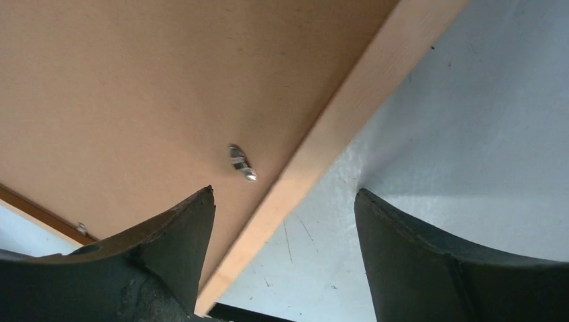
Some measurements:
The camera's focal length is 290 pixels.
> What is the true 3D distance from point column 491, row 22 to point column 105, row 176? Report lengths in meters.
0.23 m.
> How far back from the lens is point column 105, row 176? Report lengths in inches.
8 in.
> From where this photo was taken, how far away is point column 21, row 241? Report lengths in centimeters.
38 cm.
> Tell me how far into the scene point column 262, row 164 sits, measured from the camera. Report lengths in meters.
0.15 m.
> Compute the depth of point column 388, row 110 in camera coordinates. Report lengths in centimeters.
12 cm.
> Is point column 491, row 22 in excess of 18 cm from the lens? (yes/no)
No.
